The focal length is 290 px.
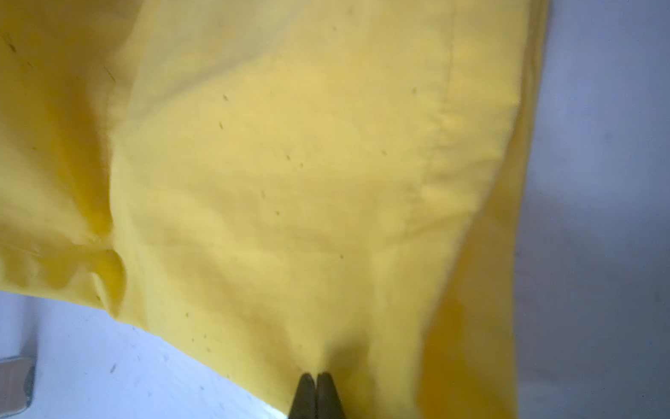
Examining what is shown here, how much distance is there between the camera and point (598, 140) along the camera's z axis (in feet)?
0.30

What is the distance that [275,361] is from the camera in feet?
0.35

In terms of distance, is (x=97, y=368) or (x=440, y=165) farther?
(x=97, y=368)

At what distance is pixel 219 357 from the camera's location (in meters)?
0.12

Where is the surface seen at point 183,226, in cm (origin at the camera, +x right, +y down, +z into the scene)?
(-6.7, 0.7, 12.2)

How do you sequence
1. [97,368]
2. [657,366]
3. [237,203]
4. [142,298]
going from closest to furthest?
[657,366] < [237,203] < [142,298] < [97,368]

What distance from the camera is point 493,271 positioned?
3.62 inches

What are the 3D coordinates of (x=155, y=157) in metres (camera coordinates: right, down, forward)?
(-0.083, -0.022, 0.129)

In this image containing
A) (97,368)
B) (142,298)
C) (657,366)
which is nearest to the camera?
(657,366)

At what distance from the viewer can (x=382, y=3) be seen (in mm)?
100

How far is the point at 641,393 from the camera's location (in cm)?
7.8

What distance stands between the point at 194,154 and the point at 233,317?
67mm

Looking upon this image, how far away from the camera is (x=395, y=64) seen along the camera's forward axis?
9.8cm

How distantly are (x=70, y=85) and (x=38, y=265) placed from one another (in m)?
0.10

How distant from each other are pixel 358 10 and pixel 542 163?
0.08 meters

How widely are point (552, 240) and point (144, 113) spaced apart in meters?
0.17

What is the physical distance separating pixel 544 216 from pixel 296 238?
0.261 ft

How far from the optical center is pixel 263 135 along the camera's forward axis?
0.11 metres

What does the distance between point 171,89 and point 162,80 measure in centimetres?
1.2

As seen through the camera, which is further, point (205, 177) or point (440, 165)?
point (205, 177)

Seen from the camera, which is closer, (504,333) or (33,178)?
(504,333)

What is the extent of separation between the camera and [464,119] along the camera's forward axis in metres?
0.09

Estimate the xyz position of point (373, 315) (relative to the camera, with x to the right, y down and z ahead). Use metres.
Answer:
(0.013, 0.034, 0.097)
